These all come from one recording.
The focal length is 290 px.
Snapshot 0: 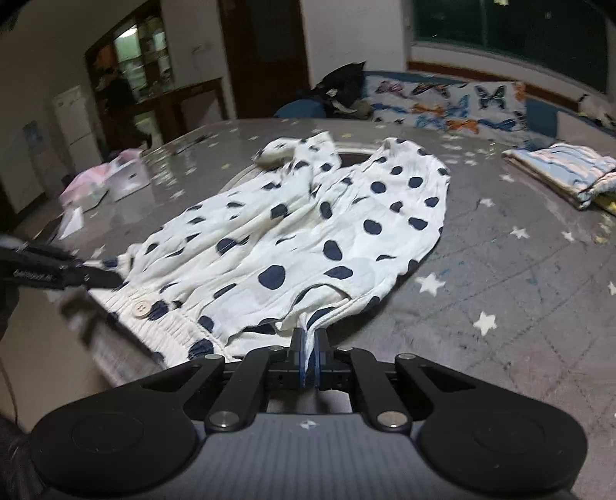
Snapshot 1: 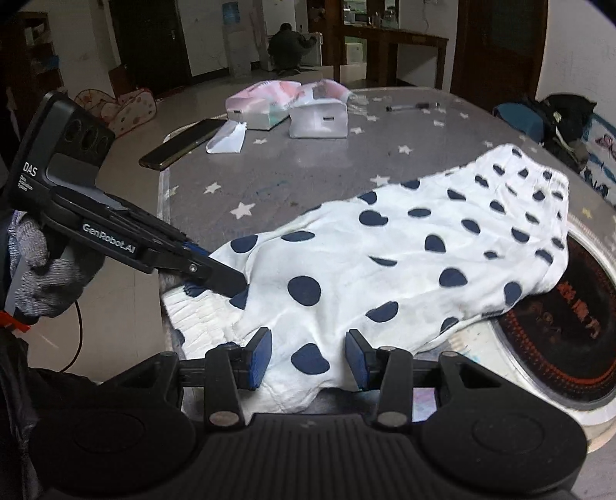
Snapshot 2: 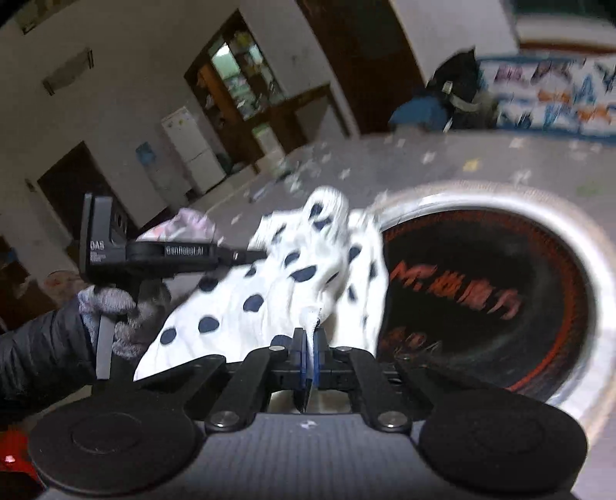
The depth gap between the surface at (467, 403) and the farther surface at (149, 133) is 332 centimeters.
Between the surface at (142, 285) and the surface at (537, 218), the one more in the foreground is the surface at (537, 218).
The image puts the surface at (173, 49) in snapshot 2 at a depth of 287 centimeters.
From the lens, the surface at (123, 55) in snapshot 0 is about 247 centimeters away.
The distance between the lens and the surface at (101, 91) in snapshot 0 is 273 centimeters.
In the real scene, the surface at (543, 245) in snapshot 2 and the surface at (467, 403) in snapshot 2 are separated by 20 centimeters, point to point.
